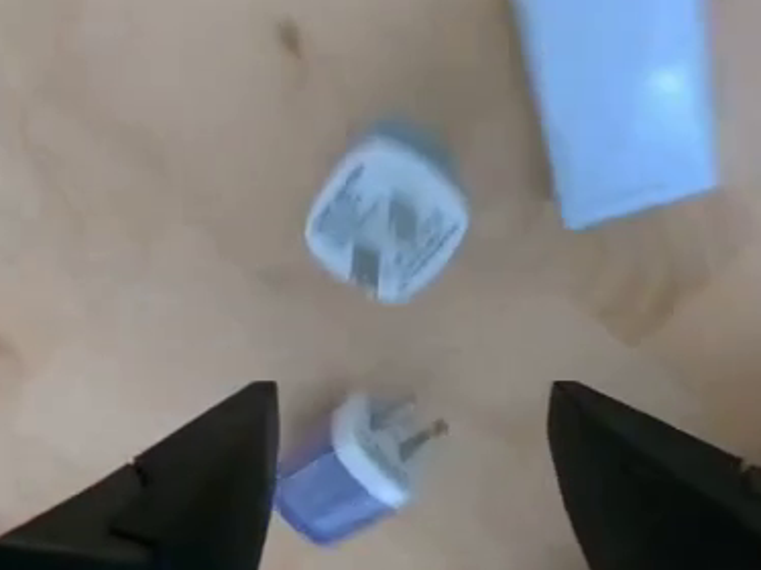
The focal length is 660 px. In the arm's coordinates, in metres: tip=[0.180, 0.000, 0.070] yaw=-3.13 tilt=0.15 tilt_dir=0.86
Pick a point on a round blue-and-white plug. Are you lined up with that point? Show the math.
Round blue-and-white plug: at (387, 220)
Where the gripper would land: (414, 288)
Gap right in the picture: about -0.007 m
Gap up in the picture: about 0.015 m
Picture right, in the arm's axes = (cos(yaw), sin(yaw)) = (cos(-3.13), sin(-3.13)) = (-1.000, -0.012)
Picture up, in the arm's axes = (-sin(yaw), cos(yaw)) = (0.012, -1.000)
Move = gap right * picture right + gap up * picture up = -0.007 * (-1.000, -0.012) + 0.015 * (0.012, -1.000) = (0.007, -0.015) m
New position = tip + move = (0.180, 0.000) + (0.007, -0.015) = (0.187, -0.015) m
Distance to move = sqrt(0.007^2 + (-0.015)^2) = 0.017 m
Lined up (within 0.02 m)? 0.017 < 0.02, so yes
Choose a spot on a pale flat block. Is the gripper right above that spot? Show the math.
Pale flat block: at (615, 66)
Where the gripper would land: (414, 288)
Gap right in the picture: about 0.042 m
Gap up in the picture: about 0.046 m
Picture right, in the arm's axes = (cos(yaw), sin(yaw)) = (cos(-3.13), sin(-3.13)) = (-1.000, -0.012)
Picture up, in the arm's axes = (-sin(yaw), cos(yaw)) = (0.012, -1.000)
Move = gap right * picture right + gap up * picture up = 0.042 * (-1.000, -0.012) + 0.046 * (0.012, -1.000) = (-0.041, -0.047) m
New position = tip + move = (0.180, 0.000) + (-0.041, -0.047) = (0.139, -0.047) m
Distance to move = sqrt((-0.041)^2 + (-0.047)^2) = 0.062 m
Lined up (within 0.02 m)? 0.062 >= 0.02, so no
